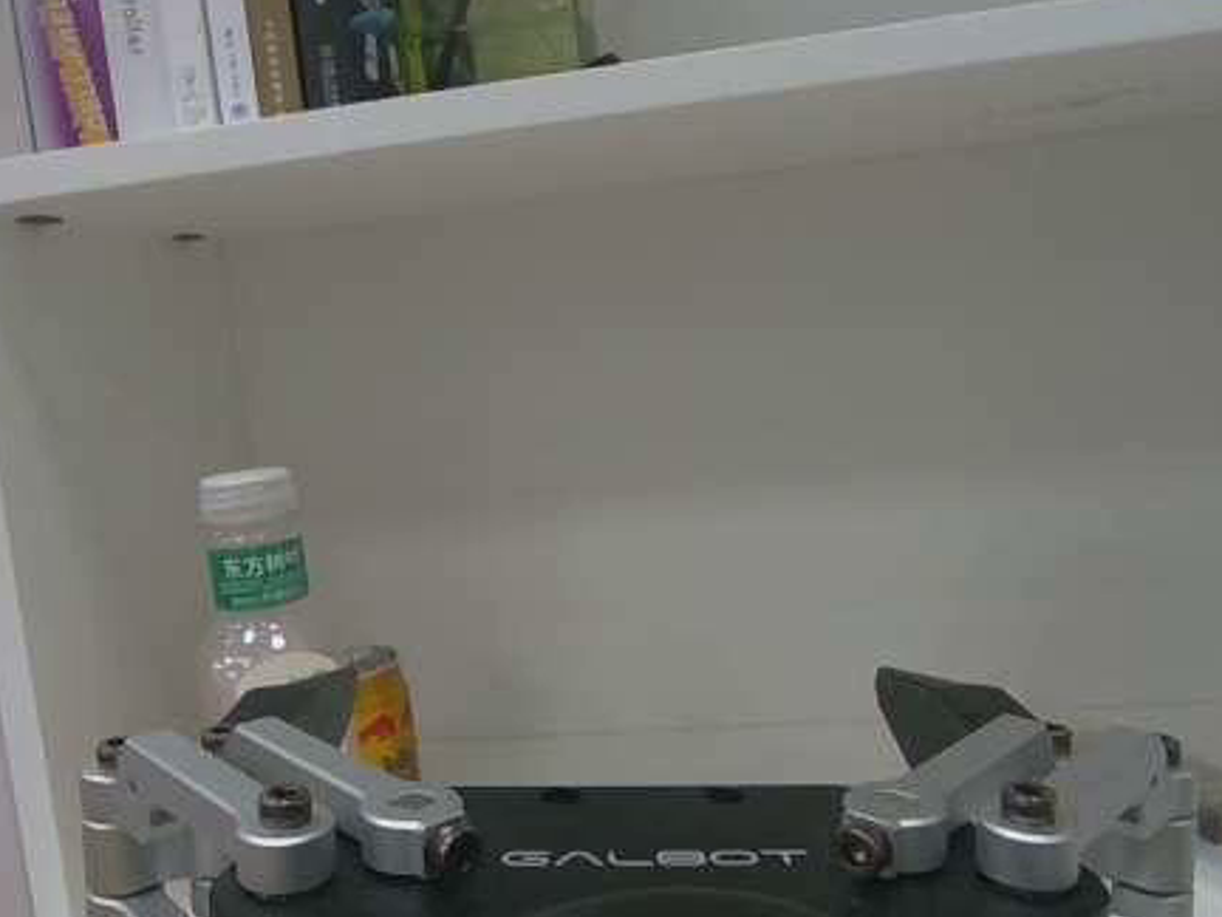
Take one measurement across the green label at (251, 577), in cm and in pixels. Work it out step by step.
Actual span ≈ 3.8 cm
Edges: (214, 583), (304, 570)
Apparent span = √((304 − 214)² + (583 − 570)²) = 91 px
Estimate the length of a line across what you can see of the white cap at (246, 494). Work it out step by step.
Actual span ≈ 4.1 cm
Edges: (198, 500), (294, 490)
Apparent span = √((294 − 198)² + (500 − 490)²) = 97 px
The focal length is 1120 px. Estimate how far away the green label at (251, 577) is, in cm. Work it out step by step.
Depth = focal length × actual span ÷ apparent span = 1120 × 3.8 ÷ 91 = 46.8 cm
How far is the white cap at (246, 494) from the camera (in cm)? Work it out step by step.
Depth = focal length × actual span ÷ apparent span = 1120 × 4.1 ÷ 97 = 47.3 cm
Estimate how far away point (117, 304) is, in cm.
57.1
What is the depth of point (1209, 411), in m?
0.609
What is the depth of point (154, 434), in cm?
59.6
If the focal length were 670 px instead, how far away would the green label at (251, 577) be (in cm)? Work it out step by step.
Depth = focal length × actual span ÷ apparent span = 670 × 3.8 ÷ 91 = 28.0 cm
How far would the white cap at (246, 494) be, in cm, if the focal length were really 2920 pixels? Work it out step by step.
Depth = focal length × actual span ÷ apparent span = 2920 × 4.1 ÷ 97 = 123.4 cm
